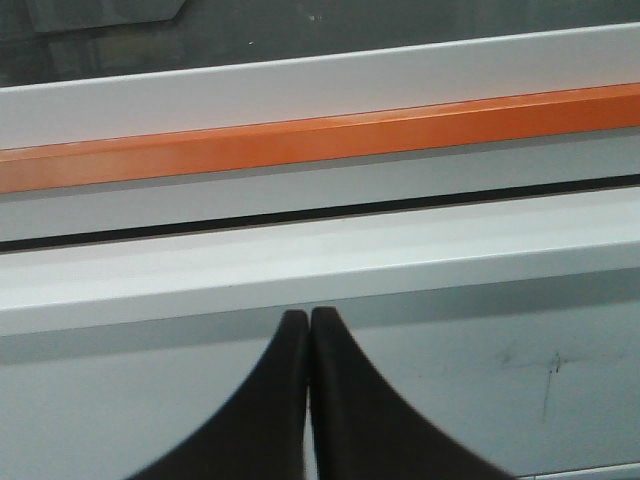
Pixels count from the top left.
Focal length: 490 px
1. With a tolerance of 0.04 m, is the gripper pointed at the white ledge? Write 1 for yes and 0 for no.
0
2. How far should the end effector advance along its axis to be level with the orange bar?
0.189 m.
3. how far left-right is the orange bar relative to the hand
Estimate: 0.010 m right.
